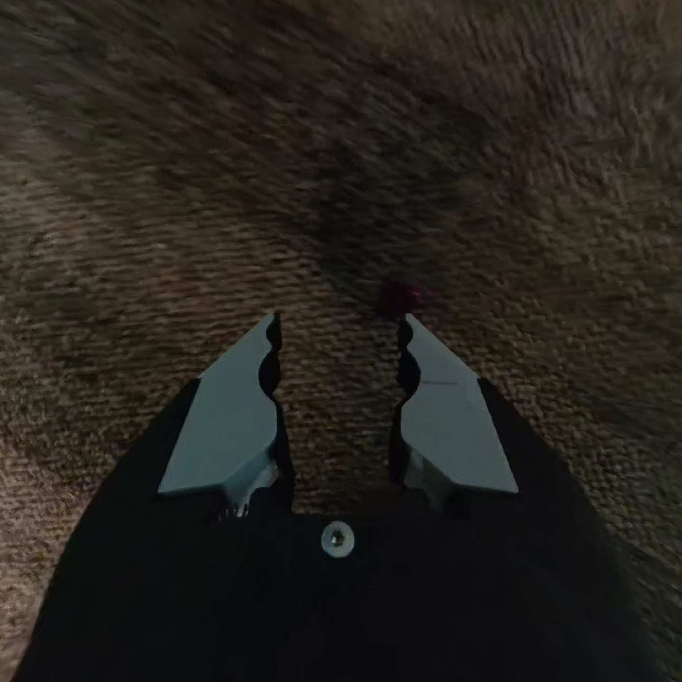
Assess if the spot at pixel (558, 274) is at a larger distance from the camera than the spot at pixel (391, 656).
yes

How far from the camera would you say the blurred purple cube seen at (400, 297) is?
20.5 centimeters

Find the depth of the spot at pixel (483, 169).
19.8 centimeters

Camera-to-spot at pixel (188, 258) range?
21.5 centimeters

